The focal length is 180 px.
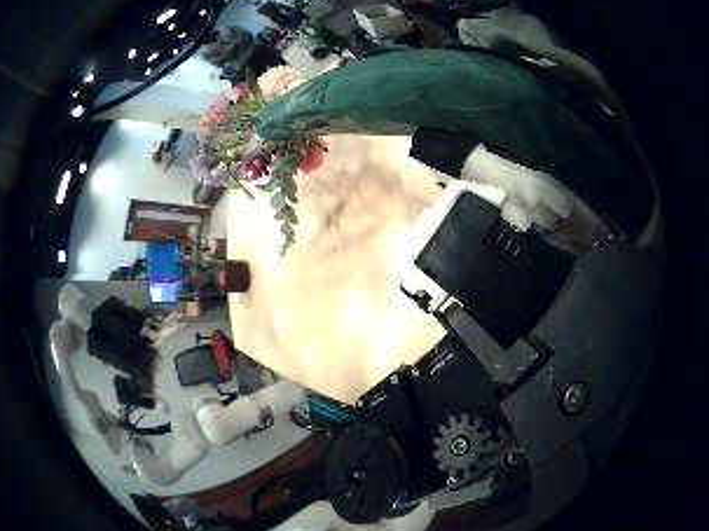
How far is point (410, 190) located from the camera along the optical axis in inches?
10.63

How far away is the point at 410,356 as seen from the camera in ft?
0.864

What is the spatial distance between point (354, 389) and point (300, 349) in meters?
0.169

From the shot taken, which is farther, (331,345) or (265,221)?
(265,221)

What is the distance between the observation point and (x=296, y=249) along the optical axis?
41.8 centimetres

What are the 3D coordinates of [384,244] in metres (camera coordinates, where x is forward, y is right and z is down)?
(0.295, 0.051, -0.035)

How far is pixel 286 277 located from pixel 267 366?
1.103 feet

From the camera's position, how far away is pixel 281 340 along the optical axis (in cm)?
45.1

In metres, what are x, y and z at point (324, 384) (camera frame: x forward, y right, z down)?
(0.363, -0.069, 0.282)

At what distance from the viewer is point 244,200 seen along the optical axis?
61.3cm

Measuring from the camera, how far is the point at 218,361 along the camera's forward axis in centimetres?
150.7

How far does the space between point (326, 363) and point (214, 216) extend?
4.284 metres

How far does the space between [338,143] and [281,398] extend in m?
0.705

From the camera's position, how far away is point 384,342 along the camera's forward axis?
28.9 centimetres

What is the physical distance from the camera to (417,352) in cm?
25.8

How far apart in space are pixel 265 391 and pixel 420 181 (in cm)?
65.0

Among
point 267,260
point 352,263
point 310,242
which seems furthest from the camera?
point 267,260

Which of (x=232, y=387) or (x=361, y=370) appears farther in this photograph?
(x=232, y=387)

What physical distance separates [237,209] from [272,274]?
1.385 feet

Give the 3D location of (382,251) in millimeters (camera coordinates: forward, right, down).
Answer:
(297, 48, -24)

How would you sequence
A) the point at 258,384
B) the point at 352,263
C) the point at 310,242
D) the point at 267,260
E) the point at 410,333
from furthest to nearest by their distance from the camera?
the point at 258,384 > the point at 267,260 > the point at 310,242 > the point at 352,263 > the point at 410,333

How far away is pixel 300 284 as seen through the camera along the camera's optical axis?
1.337 ft

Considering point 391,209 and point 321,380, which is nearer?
point 391,209
